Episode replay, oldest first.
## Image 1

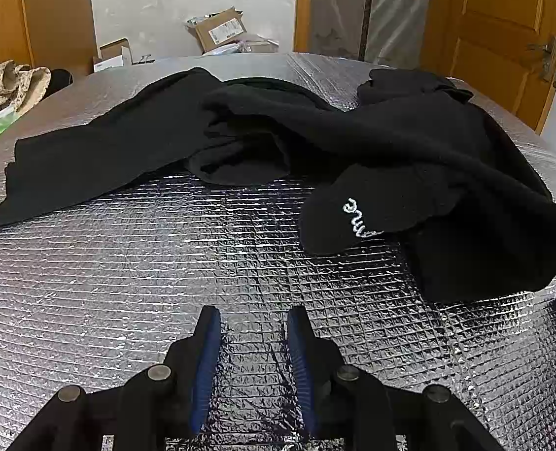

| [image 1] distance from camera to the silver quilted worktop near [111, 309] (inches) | 4.8 |
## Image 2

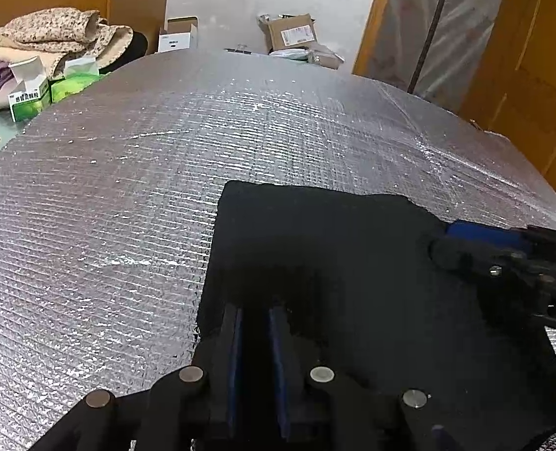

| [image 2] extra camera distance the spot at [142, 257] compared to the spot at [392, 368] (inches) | 1.4 |
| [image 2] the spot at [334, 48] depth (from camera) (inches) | 49.5 |
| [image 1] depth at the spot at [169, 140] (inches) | 7.9 |
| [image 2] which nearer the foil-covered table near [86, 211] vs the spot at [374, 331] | spot at [374, 331] |
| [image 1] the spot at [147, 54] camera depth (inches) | 46.0 |
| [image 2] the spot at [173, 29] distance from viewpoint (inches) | 45.2 |
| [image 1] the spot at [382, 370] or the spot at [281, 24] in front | spot at [382, 370] |
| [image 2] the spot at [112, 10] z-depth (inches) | 27.5 |
